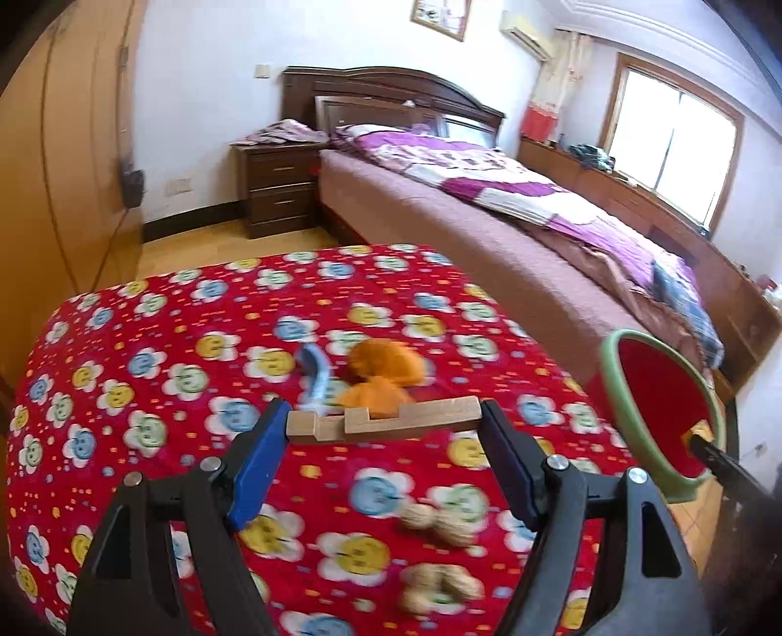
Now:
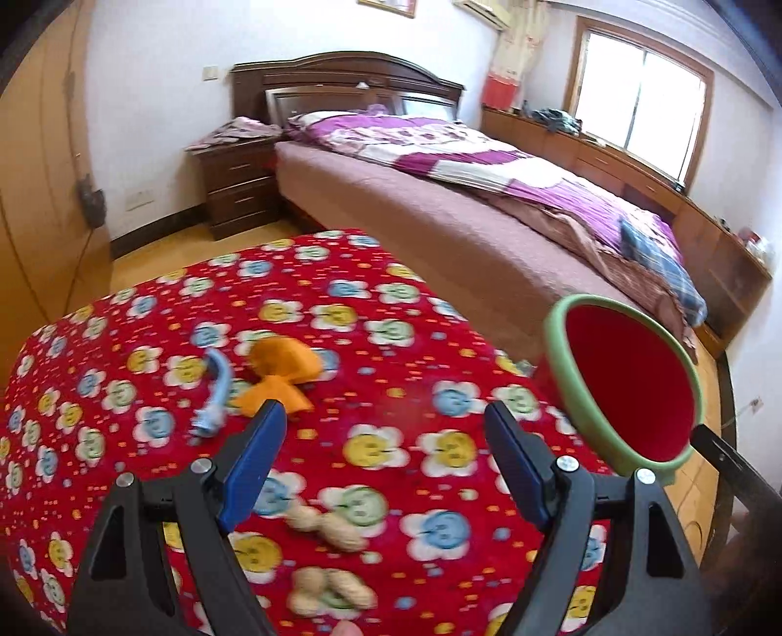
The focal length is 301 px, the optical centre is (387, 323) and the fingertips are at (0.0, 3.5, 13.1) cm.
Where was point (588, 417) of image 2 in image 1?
[638, 436]
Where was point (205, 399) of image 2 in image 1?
[298, 394]
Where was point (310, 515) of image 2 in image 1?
[426, 513]
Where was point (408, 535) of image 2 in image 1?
[505, 529]
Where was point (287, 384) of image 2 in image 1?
[396, 387]
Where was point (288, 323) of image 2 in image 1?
[379, 327]
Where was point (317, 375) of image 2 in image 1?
[422, 380]
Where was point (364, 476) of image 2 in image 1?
[468, 475]
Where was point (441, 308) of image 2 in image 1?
[516, 330]
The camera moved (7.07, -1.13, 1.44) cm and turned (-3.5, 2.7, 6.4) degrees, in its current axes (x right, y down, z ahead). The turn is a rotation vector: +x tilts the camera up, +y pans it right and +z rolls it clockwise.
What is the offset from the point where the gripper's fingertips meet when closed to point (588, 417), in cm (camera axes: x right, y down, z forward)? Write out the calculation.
In image 1: (638, 436)
Lens distortion: too large to triangulate
Estimated depth: about 19.5 cm
Right of the camera: about 16.3 cm
Down from the camera: about 7.6 cm
From the fingertips = (right, down, depth) - fingertips = (16.3, 7.6, 19.5) - (0.0, 3.5, 13.1) = (16.3, 4.1, 6.4) cm
Between the fingers? no
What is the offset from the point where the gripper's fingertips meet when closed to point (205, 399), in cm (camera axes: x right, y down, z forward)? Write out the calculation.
In image 1: (298, 394)
Lens distortion: too large to triangulate
Estimated depth: about 19.9 cm
Right of the camera: about -14.2 cm
Down from the camera: about 5.9 cm
From the fingertips = (right, down, depth) - fingertips = (-14.2, 5.9, 19.9) - (0.0, 3.5, 13.1) = (-14.2, 2.4, 6.8) cm
Between the fingers? no
